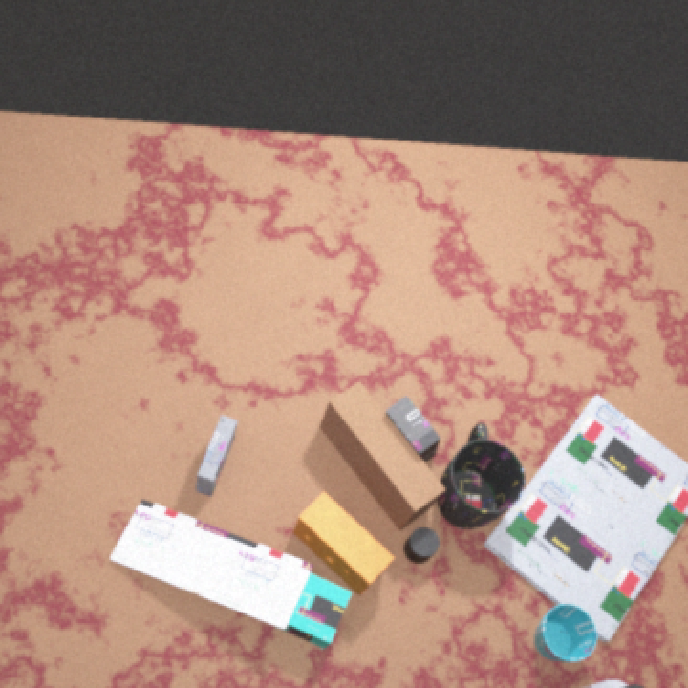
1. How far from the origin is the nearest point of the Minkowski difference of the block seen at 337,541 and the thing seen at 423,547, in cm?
2.8cm
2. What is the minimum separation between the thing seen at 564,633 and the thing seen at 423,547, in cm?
11.8cm
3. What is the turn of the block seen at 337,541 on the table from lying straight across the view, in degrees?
42°
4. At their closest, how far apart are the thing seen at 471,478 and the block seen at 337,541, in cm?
8.0cm
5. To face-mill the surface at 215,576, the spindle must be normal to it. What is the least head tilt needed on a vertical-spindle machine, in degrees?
12°
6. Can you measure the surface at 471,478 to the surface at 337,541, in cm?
17.9cm
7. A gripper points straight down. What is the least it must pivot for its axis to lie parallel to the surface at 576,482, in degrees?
90°
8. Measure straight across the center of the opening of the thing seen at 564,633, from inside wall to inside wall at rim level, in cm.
5.1cm
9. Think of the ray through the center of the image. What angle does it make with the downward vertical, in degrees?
29°
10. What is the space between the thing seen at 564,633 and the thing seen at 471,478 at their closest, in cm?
9.8cm
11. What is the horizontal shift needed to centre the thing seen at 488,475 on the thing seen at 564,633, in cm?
16.1cm
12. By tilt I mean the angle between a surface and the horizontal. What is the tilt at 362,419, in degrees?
0°
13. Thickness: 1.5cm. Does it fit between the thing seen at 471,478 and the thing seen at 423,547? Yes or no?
yes
